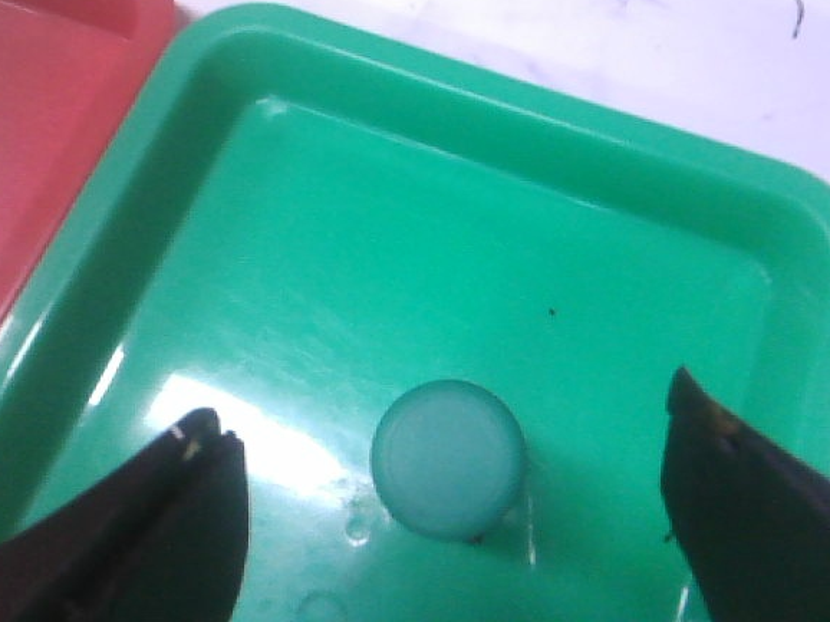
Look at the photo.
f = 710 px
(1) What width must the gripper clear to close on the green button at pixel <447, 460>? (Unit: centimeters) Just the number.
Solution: 3.7
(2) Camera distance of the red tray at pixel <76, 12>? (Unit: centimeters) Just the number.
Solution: 30.4
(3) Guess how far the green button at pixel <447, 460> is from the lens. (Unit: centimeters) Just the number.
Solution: 16.9
